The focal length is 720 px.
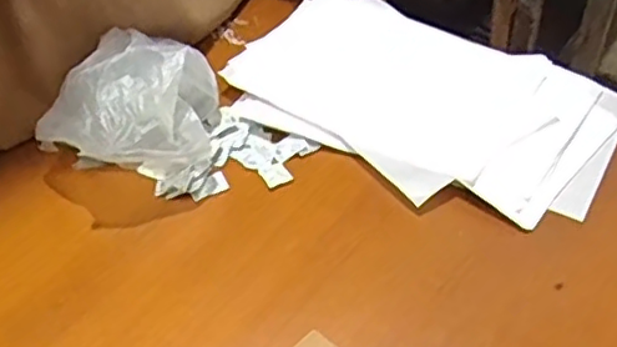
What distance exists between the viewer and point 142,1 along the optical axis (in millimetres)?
812

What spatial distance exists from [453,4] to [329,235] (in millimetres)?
1348

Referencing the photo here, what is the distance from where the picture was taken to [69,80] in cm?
77.0

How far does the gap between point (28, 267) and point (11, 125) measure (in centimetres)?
19.0

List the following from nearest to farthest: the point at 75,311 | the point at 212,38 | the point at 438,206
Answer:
1. the point at 75,311
2. the point at 438,206
3. the point at 212,38

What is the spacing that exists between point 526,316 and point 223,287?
0.28m

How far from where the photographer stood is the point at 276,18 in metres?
1.02

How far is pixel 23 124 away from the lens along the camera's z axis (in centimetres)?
83.0

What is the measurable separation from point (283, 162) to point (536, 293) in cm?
30.3

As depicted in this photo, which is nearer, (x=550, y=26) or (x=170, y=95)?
(x=170, y=95)

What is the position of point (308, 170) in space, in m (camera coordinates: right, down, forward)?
(0.000, -0.003, 0.801)

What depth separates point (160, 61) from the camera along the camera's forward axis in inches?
29.46

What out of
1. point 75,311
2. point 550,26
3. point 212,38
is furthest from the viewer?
point 550,26

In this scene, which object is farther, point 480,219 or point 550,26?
point 550,26

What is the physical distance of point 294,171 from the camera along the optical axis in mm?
806

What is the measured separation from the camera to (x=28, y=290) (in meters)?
0.70

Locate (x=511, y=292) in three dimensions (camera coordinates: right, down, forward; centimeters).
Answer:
(19.2, 11.3, 69.0)

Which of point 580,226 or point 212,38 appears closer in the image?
point 580,226

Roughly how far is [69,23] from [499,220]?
0.50m

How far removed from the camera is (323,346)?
539mm

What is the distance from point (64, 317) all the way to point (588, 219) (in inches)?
20.86

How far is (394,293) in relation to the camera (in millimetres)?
684

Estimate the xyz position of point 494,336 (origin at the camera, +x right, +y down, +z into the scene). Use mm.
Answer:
(169, 148, 664)
